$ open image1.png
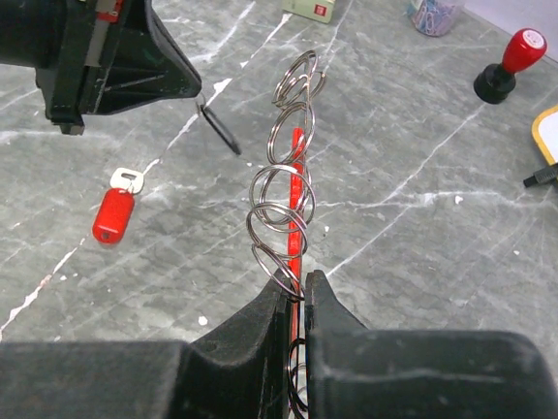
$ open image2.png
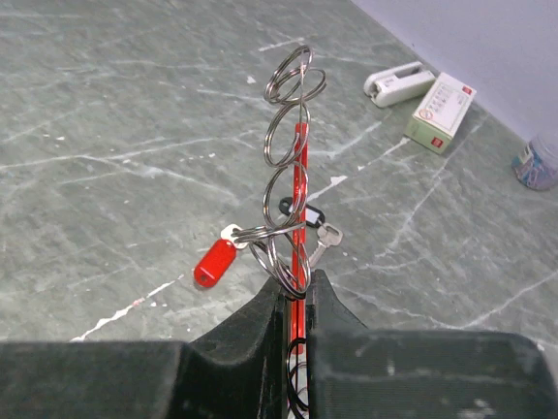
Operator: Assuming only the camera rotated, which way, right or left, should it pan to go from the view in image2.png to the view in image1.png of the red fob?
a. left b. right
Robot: b
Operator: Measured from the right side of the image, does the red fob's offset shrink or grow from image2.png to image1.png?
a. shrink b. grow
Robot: b
